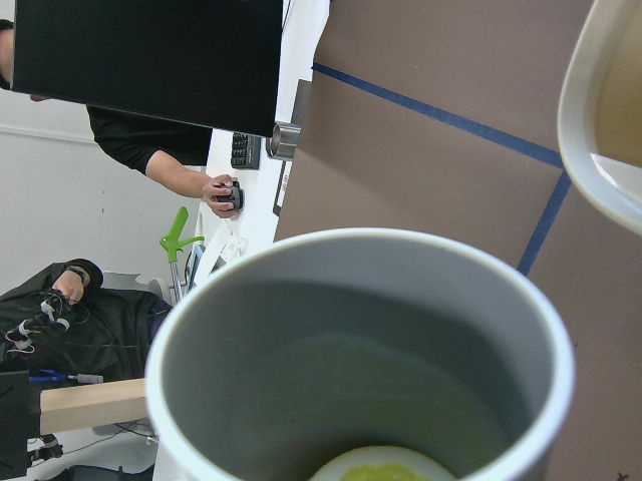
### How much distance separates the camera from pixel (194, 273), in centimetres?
128.9 centimetres

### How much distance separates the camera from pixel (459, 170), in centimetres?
41.0 centimetres

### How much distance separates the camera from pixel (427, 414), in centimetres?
14.6 centimetres

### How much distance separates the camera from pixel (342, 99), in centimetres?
57.1 centimetres

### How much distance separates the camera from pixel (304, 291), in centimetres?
13.1 centimetres

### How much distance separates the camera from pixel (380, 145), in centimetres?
50.6 centimetres

